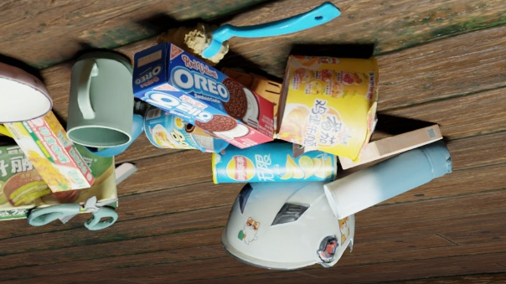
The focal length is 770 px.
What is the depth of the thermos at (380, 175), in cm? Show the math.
Edge pixels: (328, 202), (449, 151)
Physical size parallel to the image plane ≈ 22.2 cm
Size in the image = √((449 − 328)² + (202 − 151)²) = 131 px
Depth = focal length × physical size ÷ size in the image = 770 × 22.2 ÷ 131 = 130.5 cm
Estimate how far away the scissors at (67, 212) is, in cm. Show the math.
Edge pixels: (28, 213), (117, 213)
Physical size parallel to the image plane ≈ 14.8 cm
Size in the image = 117 − 28 = 89 px
Depth = focal length × physical size ÷ size in the image = 770 × 14.8 ÷ 89 = 128.0 cm
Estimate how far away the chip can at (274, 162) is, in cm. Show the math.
Edge pixels: (212, 163), (337, 160)
Physical size parallel to the image plane ≈ 21.5 cm
Size in the image = √((337 − 212)² + (163 − 160)²) = 125 px
Depth = focal length × physical size ÷ size in the image = 770 × 21.5 ÷ 125 = 132.4 cm
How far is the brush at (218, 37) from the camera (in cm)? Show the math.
Edge pixels: (158, 41), (339, 10)
Physical size parallel to the image plane ≈ 20.8 cm
Size in the image = √((339 − 158)² + (41 − 10)²) = 184 px
Depth = focal length × physical size ÷ size in the image = 770 × 20.8 ÷ 184 = 87.0 cm
